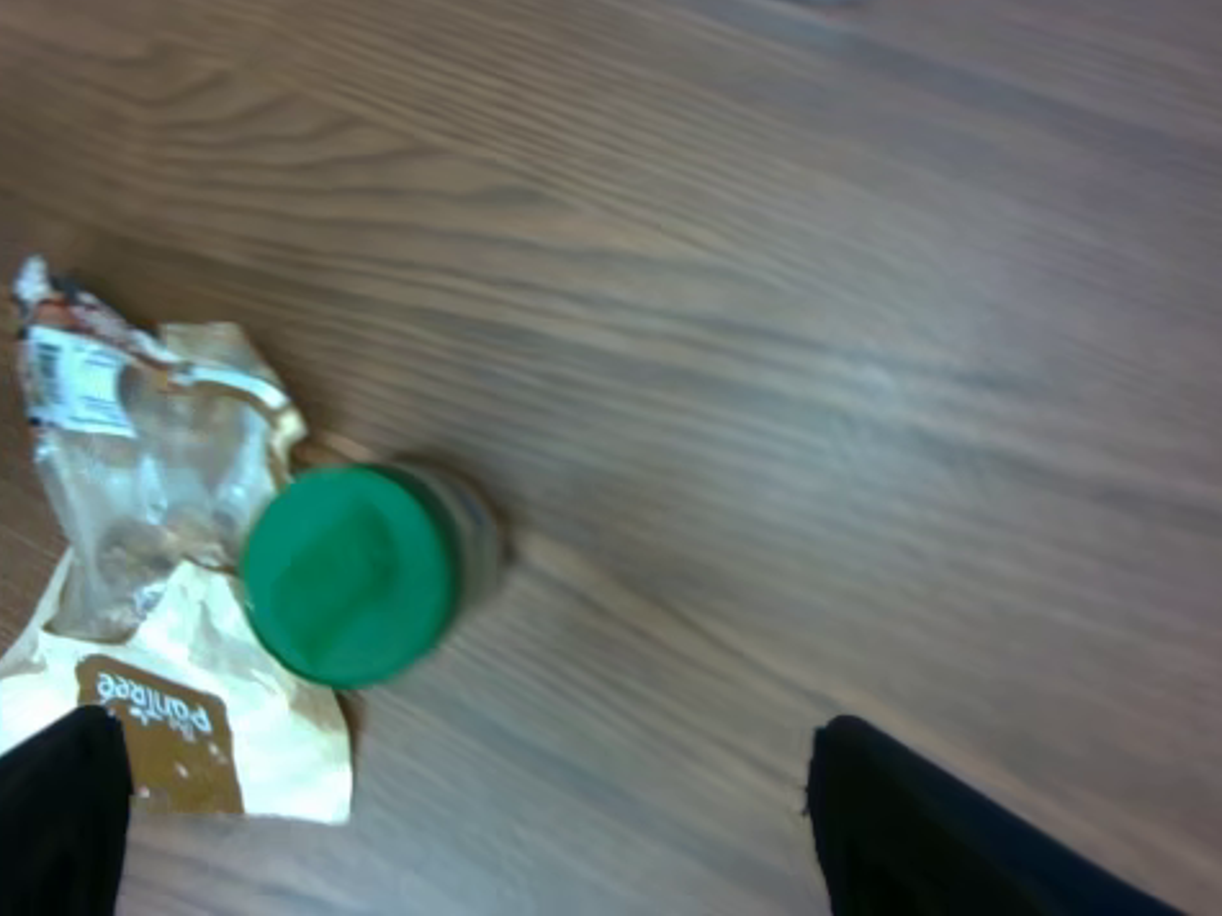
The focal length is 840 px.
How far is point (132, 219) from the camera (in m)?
0.355
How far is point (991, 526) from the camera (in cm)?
28.2
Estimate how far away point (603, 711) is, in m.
0.308
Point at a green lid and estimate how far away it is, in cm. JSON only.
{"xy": [351, 546], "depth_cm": 24.3}
